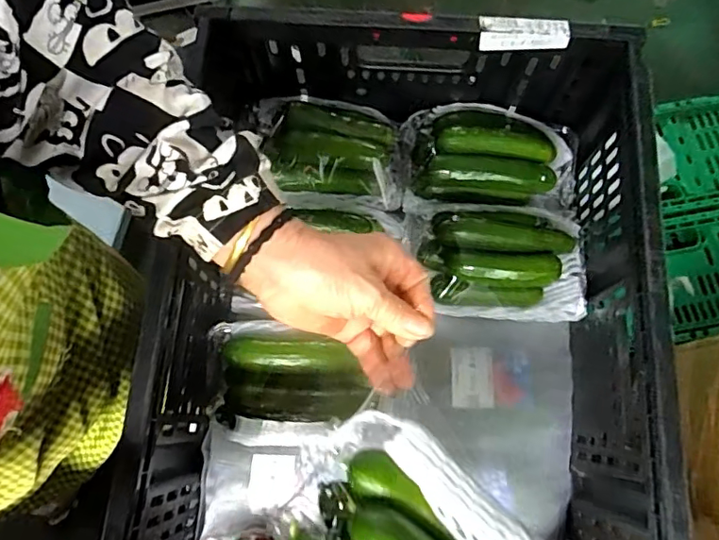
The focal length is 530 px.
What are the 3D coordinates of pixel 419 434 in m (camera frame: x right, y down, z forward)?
(0.034, 0.094, 0.307)

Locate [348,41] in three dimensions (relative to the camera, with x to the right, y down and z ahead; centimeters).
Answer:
(-1.0, -20.9, 48.8)

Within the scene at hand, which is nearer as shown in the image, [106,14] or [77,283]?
[106,14]

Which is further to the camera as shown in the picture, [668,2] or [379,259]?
[668,2]

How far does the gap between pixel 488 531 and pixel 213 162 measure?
0.844 feet

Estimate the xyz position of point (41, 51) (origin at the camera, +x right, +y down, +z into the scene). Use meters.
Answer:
(-0.162, -0.111, 0.272)

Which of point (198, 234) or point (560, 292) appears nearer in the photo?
point (198, 234)

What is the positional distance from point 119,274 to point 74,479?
18.92 inches

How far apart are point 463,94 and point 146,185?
0.362 meters

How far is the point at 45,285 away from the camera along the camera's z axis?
399 millimetres

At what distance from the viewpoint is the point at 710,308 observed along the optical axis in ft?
2.734

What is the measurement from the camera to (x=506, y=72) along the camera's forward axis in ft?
1.754

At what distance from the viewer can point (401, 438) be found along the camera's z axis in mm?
305

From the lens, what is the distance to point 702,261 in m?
0.855

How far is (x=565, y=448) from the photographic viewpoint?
0.527 metres

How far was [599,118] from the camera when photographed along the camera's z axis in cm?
53.1

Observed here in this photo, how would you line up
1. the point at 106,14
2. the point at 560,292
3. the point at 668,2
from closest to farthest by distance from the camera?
the point at 106,14 < the point at 560,292 < the point at 668,2

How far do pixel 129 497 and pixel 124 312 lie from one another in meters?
0.215

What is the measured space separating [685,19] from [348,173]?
1.355 m

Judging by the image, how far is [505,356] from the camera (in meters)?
0.528

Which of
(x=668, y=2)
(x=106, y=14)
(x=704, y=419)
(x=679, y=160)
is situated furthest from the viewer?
(x=668, y=2)

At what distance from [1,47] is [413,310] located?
264 millimetres

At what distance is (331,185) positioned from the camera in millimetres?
553
